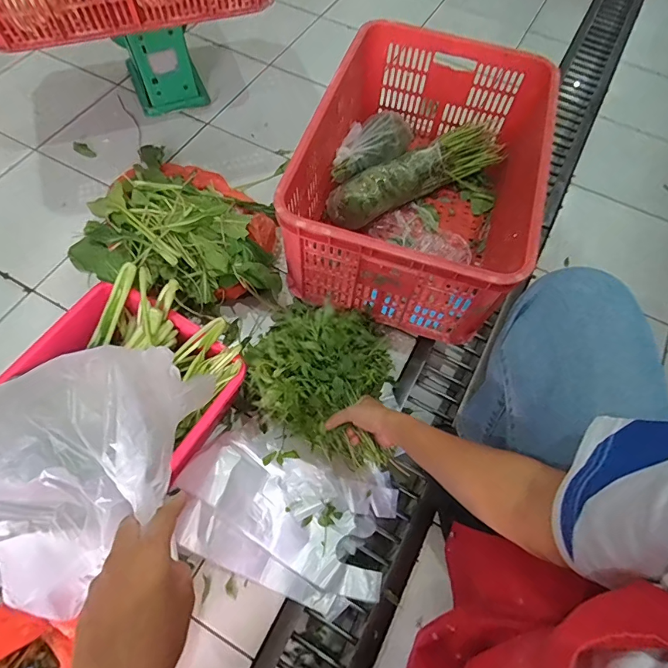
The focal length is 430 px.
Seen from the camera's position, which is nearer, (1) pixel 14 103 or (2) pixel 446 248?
(2) pixel 446 248

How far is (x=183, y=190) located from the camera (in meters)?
0.876

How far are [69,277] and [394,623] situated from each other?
90.1 centimetres

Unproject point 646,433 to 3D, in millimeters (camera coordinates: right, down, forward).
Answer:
(247, 79, 337)

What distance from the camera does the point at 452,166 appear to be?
3.335 ft

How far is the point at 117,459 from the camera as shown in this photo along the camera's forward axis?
345 millimetres

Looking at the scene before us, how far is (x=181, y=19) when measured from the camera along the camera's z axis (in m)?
0.908

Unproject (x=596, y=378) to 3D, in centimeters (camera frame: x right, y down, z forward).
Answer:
(26.1, 4.4, 42.2)

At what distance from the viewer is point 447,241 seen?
0.968 meters

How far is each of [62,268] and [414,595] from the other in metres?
0.935

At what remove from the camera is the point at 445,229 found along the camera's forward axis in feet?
3.253

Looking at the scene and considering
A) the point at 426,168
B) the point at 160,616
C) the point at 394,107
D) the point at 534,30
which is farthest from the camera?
the point at 534,30

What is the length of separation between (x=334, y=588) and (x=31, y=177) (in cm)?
113.7

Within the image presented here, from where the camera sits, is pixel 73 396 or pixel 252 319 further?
pixel 252 319

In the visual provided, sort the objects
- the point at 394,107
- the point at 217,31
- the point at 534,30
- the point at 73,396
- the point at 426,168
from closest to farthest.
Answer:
the point at 73,396
the point at 426,168
the point at 394,107
the point at 217,31
the point at 534,30

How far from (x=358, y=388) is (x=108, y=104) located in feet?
3.599

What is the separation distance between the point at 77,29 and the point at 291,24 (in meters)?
0.740

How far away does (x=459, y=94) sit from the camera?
101.6cm

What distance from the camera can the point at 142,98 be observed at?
114.2 cm

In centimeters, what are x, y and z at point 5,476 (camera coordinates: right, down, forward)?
(-26.8, 11.6, 34.7)

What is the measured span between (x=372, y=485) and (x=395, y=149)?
73.6 cm

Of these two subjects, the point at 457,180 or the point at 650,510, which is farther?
the point at 457,180

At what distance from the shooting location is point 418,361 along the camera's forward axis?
851 millimetres
